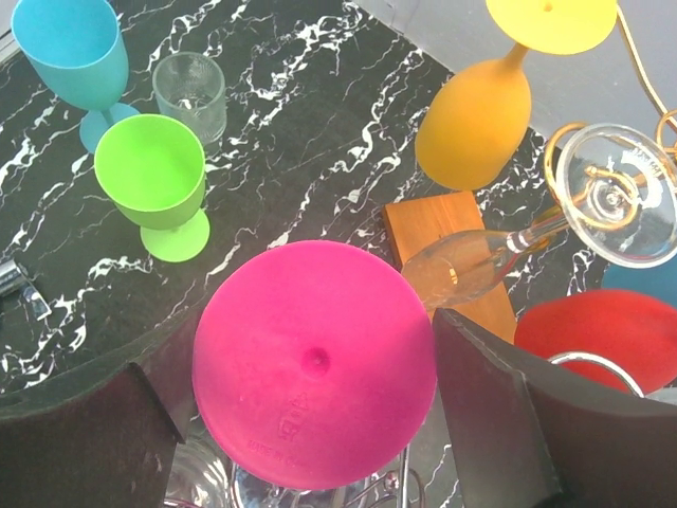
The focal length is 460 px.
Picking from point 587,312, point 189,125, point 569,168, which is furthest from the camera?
point 189,125

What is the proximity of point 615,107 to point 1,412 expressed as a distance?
678 millimetres

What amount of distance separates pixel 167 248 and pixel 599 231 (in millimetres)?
420

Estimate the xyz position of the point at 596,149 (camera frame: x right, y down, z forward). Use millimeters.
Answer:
(119, -48, 215)

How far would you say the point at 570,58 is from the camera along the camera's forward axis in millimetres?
560

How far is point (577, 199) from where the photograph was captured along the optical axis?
0.684 ft

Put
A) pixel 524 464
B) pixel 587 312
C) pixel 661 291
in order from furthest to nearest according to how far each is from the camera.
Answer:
1. pixel 661 291
2. pixel 587 312
3. pixel 524 464

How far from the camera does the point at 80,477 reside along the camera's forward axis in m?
0.070

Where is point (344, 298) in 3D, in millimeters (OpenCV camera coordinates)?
(2, 14, 144)

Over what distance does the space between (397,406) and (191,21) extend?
60.5cm

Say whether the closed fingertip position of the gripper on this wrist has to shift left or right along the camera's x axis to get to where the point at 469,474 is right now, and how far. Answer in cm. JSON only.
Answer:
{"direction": "right", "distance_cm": 3.8}

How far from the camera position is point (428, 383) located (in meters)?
0.145

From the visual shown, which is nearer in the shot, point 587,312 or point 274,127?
point 587,312

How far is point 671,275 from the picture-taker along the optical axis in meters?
0.338

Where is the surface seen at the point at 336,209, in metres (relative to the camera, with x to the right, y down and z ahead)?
(-0.002, -0.054, 0.559)

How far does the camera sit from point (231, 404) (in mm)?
137

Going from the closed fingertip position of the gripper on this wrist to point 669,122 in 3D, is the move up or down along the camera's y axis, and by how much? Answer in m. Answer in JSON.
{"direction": "up", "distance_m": 0.098}

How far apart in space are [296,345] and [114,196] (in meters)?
0.274

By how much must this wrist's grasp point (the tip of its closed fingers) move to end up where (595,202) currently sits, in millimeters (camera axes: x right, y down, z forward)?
(123, -44, 63)

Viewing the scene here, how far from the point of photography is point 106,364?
94 mm

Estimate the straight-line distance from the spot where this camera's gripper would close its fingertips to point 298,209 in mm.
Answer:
408

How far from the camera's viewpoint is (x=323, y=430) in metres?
0.139

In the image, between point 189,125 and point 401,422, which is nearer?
point 401,422

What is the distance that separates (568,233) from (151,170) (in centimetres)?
52.7

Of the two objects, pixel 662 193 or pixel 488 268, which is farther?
pixel 488 268

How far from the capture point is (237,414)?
13.6 cm

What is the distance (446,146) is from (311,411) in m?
0.281
